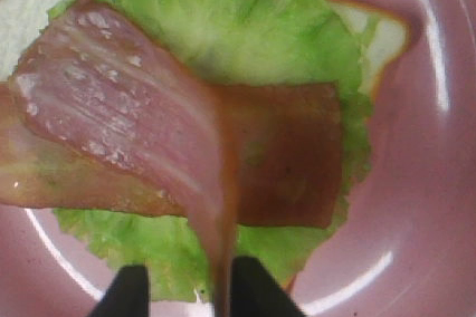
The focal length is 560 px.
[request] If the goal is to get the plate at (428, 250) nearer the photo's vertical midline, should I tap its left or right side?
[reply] right
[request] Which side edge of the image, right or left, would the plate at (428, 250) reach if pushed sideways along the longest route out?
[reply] left
